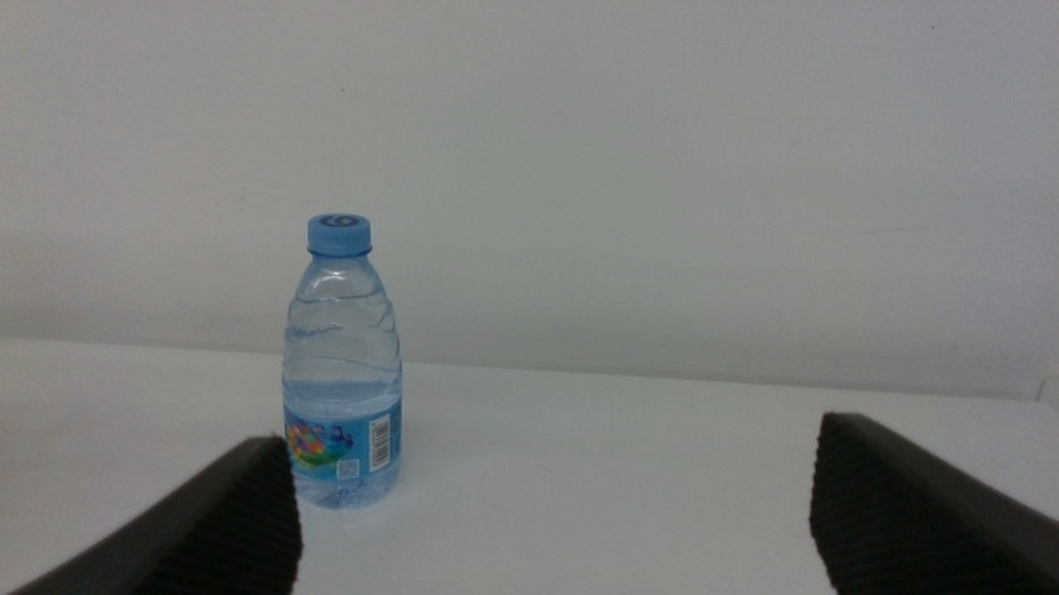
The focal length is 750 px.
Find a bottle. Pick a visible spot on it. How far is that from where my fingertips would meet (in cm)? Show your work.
Where the fingertips would meet: at (563, 502), depth ≈ 11.9 cm
Bottle: at (340, 341), depth ≈ 41.6 cm
Ahead = object depth - fingertip depth = 41.6 - 11.9 = 29.7 cm
Right of the fingertips ≈ -10.6 cm
Down from the fingertips ≈ -1.0 cm
Distance = √(ahead² + right² + down²) = √(29.7² + (-10.6)² + (-1.0)²) = 31.6 cm
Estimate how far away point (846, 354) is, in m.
0.685
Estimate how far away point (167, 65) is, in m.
0.593
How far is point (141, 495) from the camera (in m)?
0.427
